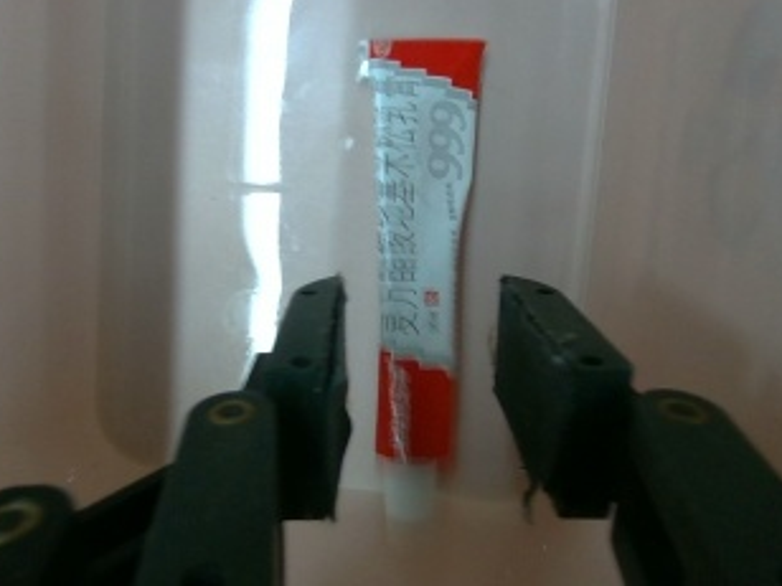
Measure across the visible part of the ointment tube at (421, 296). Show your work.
Actual span ≈ 12.2 cm
Edges: (421, 39), (421, 465)
Span in the image = 465 - 39 = 426 px
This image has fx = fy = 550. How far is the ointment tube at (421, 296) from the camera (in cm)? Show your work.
Depth = focal length · actual span / span in the image = 550 · 12.2 / 426 = 15.8 cm
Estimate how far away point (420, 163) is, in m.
0.154
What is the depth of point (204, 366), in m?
0.170
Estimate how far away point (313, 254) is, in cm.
16.4
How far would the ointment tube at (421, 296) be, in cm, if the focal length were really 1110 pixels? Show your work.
Depth = focal length · actual span / span in the image = 1110 · 12.2 / 426 = 31.8 cm
